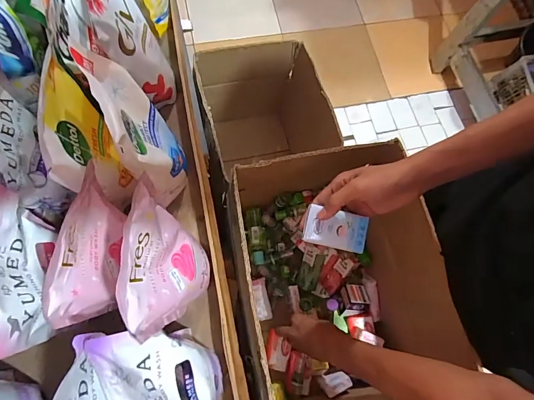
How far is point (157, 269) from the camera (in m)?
0.309
